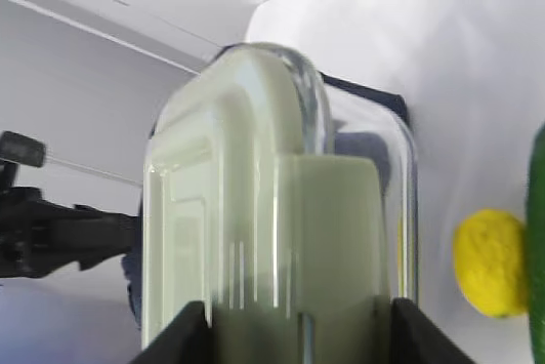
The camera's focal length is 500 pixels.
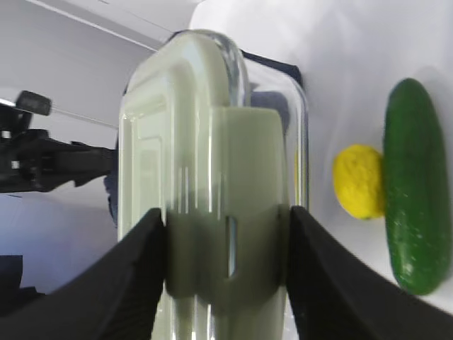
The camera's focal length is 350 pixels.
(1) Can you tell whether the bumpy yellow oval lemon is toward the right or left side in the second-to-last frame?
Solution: right
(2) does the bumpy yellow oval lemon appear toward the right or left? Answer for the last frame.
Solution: right
